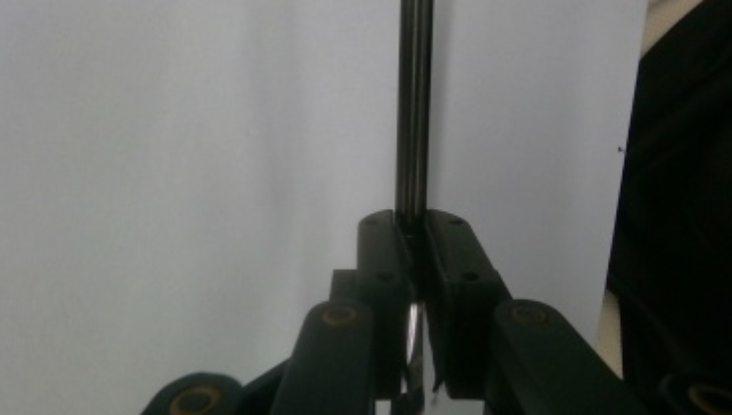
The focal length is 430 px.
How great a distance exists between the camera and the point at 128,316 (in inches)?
5.76

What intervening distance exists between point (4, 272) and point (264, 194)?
90 millimetres

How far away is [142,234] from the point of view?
149 millimetres

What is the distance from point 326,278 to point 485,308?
88 mm

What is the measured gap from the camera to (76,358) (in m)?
0.144

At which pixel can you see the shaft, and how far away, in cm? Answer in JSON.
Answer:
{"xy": [413, 100], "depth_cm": 8.6}

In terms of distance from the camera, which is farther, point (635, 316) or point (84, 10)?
point (635, 316)

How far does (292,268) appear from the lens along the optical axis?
152 millimetres

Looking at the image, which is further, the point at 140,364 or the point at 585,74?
the point at 585,74

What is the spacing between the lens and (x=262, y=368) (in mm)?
148

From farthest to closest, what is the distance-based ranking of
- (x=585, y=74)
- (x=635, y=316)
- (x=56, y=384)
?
(x=635, y=316)
(x=585, y=74)
(x=56, y=384)

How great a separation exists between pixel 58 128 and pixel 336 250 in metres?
0.105

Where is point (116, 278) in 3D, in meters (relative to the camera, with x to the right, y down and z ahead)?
(-0.085, 0.024, 0.147)

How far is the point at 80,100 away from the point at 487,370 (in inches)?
6.23

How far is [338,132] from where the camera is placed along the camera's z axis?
6.23 inches

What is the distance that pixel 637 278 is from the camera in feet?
0.717

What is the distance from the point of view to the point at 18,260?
0.477 feet

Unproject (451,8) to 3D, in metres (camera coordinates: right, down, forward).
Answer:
(0.033, -0.076, 0.166)
